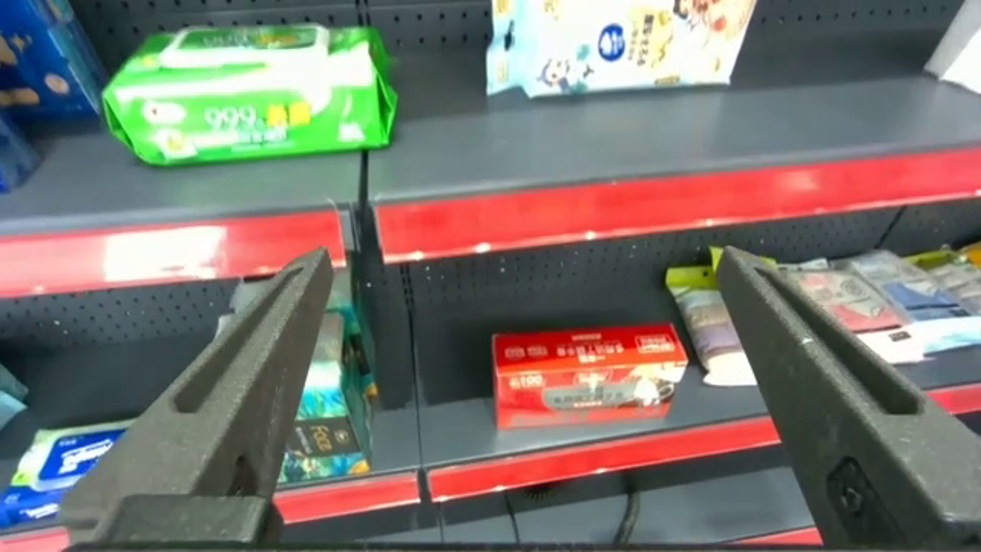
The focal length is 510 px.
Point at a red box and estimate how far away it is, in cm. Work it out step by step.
Location: (587, 373)
Opposite edges: (495, 382), (686, 368)
Span in pixels = sqrt((686 - 495)**2 + (382 - 368)**2) = 192 px
True span ~ 23.8 cm
Distance from the camera = focal length * true span / span in pixels = 510 * 23.8 / 192 = 63.2 cm
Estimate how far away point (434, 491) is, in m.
0.656
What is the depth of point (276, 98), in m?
0.372
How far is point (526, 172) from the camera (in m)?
0.372
